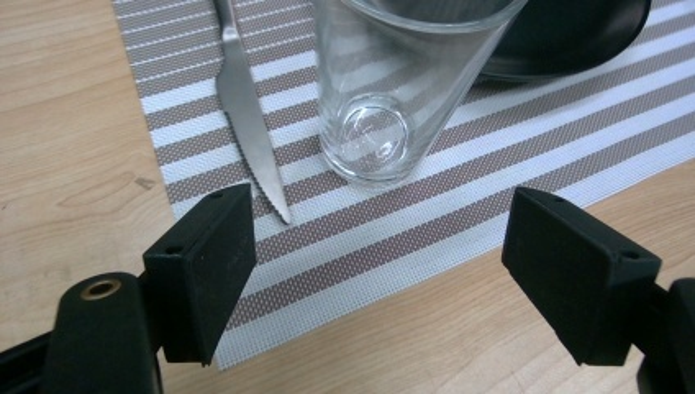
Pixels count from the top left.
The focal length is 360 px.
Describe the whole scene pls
A striped placemat lies on a light wood-look table, with a serrated knife, a clear glass and part of a black dish on it. Two dark gripper fingers come in from the lower left and right, with nothing held between them.
Estimate how far pixel (561,53) lies from pixel (541,173) in the physical scene.
0.071 meters.
checking depth order, pixel (541,273) or pixel (415,235) nearer the camera?
Pixel (541,273).
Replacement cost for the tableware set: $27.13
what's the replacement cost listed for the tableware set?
The listed replacement cost is $27.13.
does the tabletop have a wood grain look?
Yes, it has a light wood grain look.
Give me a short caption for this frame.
A gripper reaches over a striped placemat set with a knife, a clear glass and a black dish.
